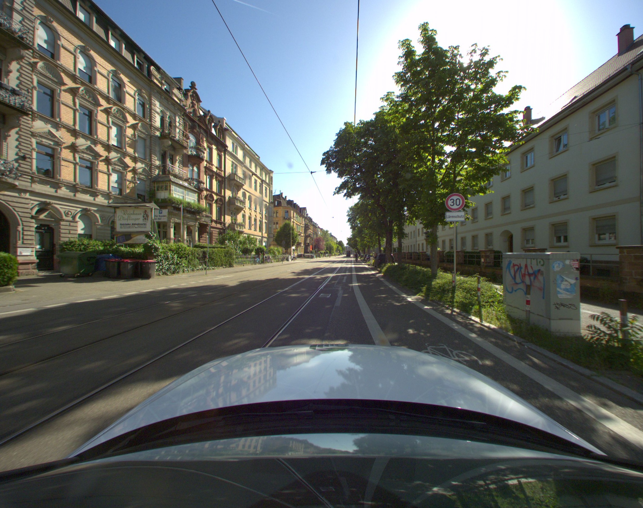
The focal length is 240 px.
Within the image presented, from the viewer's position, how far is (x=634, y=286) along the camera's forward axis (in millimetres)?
6382

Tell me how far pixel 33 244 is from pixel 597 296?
2612 cm

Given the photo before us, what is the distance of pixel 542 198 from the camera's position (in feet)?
56.3

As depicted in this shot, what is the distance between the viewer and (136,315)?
19.5 feet

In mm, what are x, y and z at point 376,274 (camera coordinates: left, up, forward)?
(-3593, -1539, 16947)

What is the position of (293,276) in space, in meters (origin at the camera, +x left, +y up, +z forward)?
(2.06, -1.51, 15.44)

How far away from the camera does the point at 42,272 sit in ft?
47.2

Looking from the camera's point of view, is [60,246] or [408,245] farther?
[408,245]

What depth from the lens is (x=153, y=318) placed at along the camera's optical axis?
5657mm

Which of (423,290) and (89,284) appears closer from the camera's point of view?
(423,290)

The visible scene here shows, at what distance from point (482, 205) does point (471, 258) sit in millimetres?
10361

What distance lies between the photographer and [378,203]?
2132 centimetres

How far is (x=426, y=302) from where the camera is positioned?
7346mm

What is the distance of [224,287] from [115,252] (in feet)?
33.5

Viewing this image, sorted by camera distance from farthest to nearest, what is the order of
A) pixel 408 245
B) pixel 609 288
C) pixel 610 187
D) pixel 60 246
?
1. pixel 408 245
2. pixel 60 246
3. pixel 610 187
4. pixel 609 288

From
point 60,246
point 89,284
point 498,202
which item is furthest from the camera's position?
point 498,202

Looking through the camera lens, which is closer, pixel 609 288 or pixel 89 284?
pixel 609 288

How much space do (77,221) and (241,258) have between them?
1401 cm

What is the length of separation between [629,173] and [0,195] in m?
32.0

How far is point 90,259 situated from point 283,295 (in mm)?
13443

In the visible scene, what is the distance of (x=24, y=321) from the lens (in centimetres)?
526

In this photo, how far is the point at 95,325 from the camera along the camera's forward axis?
514 cm

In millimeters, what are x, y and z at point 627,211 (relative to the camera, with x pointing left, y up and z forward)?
(-14837, 2008, 11848)
